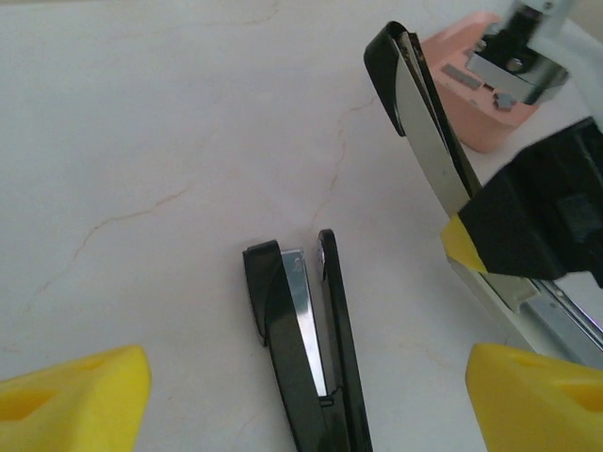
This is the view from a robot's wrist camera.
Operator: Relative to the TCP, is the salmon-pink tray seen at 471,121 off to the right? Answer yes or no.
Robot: yes
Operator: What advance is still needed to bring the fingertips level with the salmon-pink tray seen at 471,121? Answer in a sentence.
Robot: The salmon-pink tray seen at 471,121 lies ahead of the gripper tips, along the gripper axis, by 11.4 in.
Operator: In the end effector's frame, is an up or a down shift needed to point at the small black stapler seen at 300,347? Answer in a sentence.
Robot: In gripper coordinates, the vertical direction toward the small black stapler seen at 300,347 is down.
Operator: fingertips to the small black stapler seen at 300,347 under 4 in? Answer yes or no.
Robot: no
